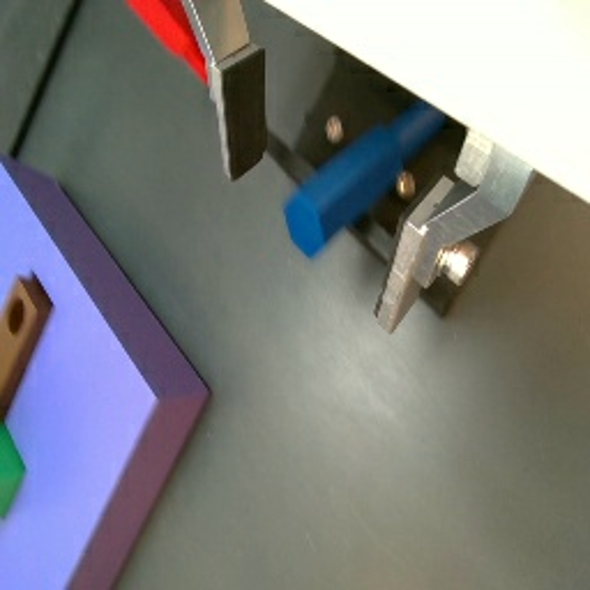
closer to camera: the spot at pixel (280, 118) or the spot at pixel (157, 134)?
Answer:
spot at pixel (280, 118)
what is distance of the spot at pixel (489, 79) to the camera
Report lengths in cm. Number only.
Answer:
6.5
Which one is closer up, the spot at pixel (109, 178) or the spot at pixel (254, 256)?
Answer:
spot at pixel (254, 256)
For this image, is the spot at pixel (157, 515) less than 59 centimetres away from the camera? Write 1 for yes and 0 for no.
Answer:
1
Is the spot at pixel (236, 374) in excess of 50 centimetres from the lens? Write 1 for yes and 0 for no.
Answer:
0
